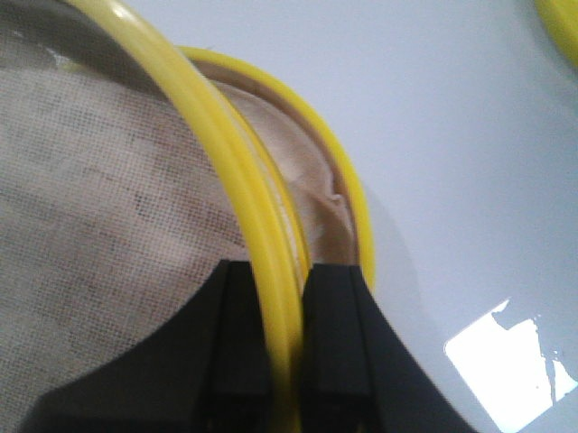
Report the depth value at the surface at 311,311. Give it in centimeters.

9.4

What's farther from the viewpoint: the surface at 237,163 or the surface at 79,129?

surface at 79,129

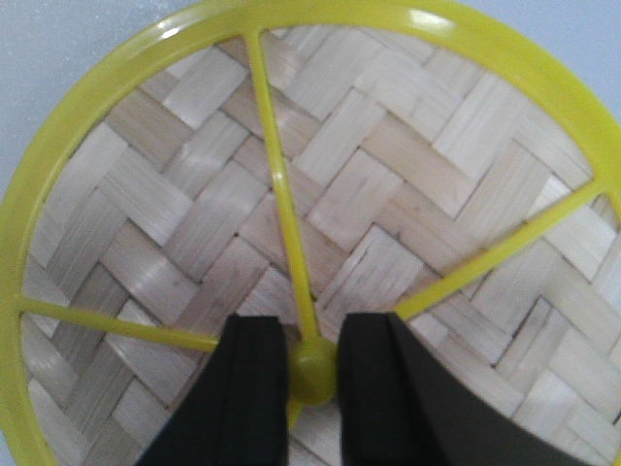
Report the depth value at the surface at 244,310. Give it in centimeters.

13.3

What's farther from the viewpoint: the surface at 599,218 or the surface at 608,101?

surface at 608,101

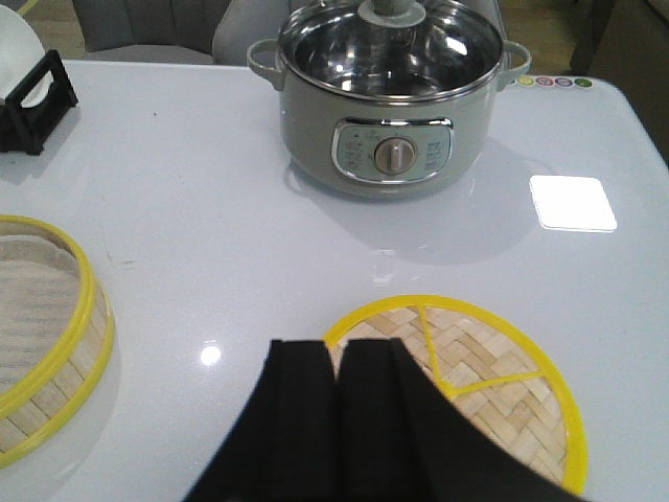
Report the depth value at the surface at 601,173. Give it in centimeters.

63.8

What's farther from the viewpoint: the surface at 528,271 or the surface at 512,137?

surface at 512,137

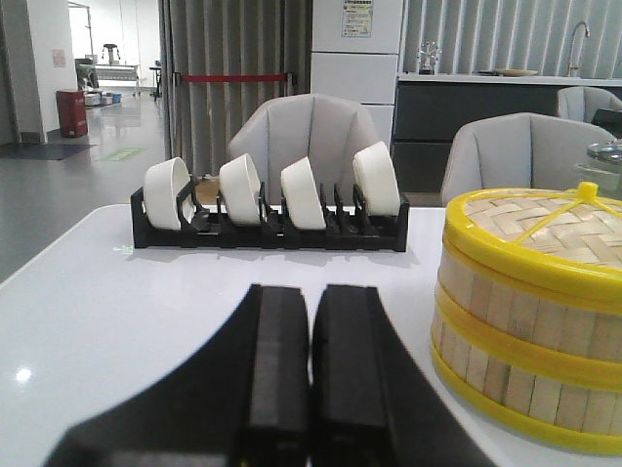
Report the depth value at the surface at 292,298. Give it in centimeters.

11.5

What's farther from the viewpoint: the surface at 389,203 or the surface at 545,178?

surface at 545,178

